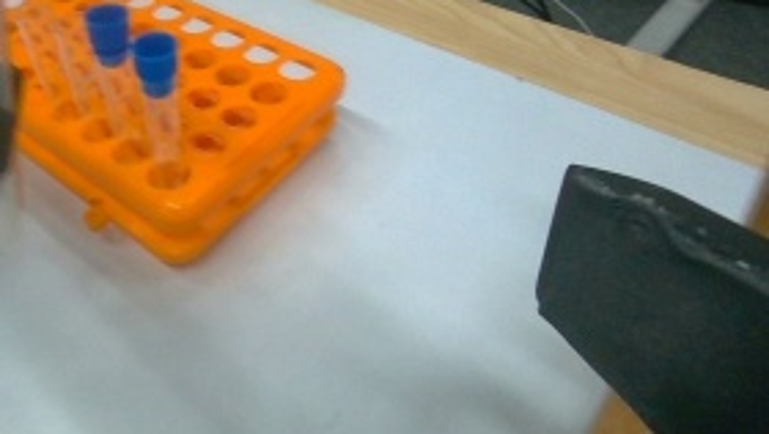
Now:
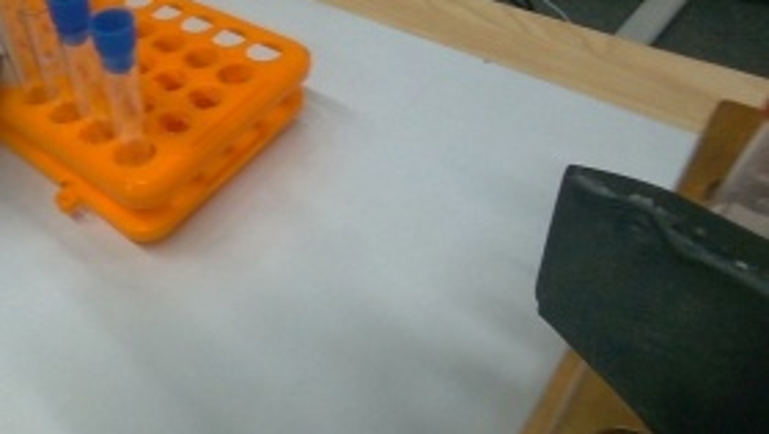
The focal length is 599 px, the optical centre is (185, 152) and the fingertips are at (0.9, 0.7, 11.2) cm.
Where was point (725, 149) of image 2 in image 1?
out of view
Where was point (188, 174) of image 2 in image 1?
[223, 197]
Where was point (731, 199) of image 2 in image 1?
out of view
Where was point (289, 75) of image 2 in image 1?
[325, 95]
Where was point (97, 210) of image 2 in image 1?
[129, 230]
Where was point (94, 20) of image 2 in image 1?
[136, 44]
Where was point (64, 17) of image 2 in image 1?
[104, 40]
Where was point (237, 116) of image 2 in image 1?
[273, 138]
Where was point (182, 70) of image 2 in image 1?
[214, 87]
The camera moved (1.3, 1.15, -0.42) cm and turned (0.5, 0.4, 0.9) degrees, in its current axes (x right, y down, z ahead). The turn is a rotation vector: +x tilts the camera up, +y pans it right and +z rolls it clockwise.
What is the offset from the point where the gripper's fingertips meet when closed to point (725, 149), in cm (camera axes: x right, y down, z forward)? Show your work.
Match in image 1: out of view, so can't triangulate
Estimated depth ≈ 17.2 cm
Right of the camera ≈ 15.7 cm
Down from the camera ≈ -0.1 cm
Offset = (right, down, depth) - fingertips = (15.7, -0.1, 17.2) - (0.9, 0.7, 11.2) = (14.8, -0.8, 6.0) cm
Between the fingers? no
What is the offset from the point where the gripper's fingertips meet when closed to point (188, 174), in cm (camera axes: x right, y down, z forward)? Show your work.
Match in image 1: (223, 197)
Lens distortion: small
With the camera's turn undone = (223, 197) rotated by (-0.5, -0.4, -0.9) degrees = (220, 202)
Parallax in x = 220 - 188 = 32 px
Pixels from centre = 220 - 185 = 35 px
Depth = (focal length * move right - pixels from centre * move ahead) / parallax = (599 * 1.3 - 35 * (-0.42)) / 32 = (778.7 - (-14.7)) / 32 = 793.4 / 32 = 24.8 cm
Right of the camera = (x - centre x) * depth / focal length = (188 - 185) * 24.8 / 599 = 0.1 cm
Down from the camera = (y - centre y) * depth / focal length = (174 - 152) * 24.8 / 599 = 0.9 cm
Offset = (right, down, depth) - fingertips = (0.1, 0.9, 24.8) - (0.9, 0.7, 11.2) = (-0.8, 0.2, 13.6) cm
Between the fingers? no
